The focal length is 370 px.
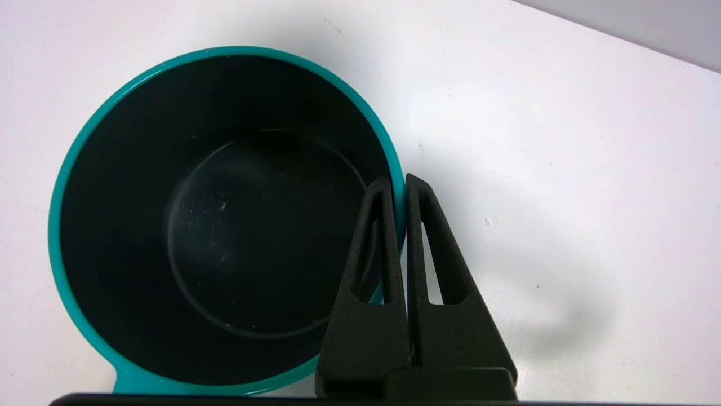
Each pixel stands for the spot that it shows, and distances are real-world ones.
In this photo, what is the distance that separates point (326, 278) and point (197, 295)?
45mm

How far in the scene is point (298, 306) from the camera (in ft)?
0.421

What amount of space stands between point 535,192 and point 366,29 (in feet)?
0.443

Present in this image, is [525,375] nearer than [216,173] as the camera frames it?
No

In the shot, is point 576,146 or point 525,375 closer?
point 525,375

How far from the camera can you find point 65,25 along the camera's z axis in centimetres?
21.7

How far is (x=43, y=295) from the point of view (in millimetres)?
180

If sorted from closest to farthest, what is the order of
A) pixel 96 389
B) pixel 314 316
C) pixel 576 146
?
pixel 314 316 < pixel 96 389 < pixel 576 146

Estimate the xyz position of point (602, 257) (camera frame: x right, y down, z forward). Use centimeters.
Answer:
(12.4, 2.6, 18.9)

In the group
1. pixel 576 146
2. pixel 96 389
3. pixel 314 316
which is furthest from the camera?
pixel 576 146

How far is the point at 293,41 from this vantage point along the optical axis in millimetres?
216

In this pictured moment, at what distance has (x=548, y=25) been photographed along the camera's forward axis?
220 mm

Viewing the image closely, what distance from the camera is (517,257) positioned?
7.42 inches

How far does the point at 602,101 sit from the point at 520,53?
54 mm

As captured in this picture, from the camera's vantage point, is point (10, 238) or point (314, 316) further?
point (10, 238)

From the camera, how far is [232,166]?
0.138m

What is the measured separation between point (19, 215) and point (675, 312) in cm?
33.9

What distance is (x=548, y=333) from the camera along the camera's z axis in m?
0.180

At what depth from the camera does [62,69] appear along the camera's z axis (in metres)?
0.209

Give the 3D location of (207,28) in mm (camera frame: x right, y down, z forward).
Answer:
(-93, -107, 218)

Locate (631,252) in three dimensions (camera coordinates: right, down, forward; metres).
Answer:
(0.140, 0.024, 0.190)

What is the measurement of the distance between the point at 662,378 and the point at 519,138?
0.137 metres

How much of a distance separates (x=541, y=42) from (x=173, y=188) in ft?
0.707
